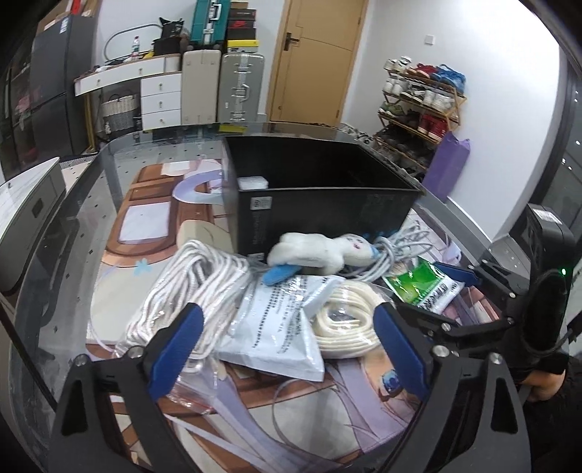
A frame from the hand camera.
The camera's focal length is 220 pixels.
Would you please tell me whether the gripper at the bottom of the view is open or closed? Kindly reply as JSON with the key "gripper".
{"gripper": "open"}
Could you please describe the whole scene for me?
A black open-topped box stands on a glass table, with a pale printed pouch, a white and blue object, bundles of cord and a green and white packet in front of it. Dark gripper fingers reach in from the bottom of the view, and a hand holds another black device on the right. Behind the table are suitcases, a white set of drawers, a wooden door and a rack of shoes.
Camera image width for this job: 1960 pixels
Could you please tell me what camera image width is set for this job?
The camera image width is set to 1960 pixels.
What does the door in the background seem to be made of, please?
The door seems to be made of wood.
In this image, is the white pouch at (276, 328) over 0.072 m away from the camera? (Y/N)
Y
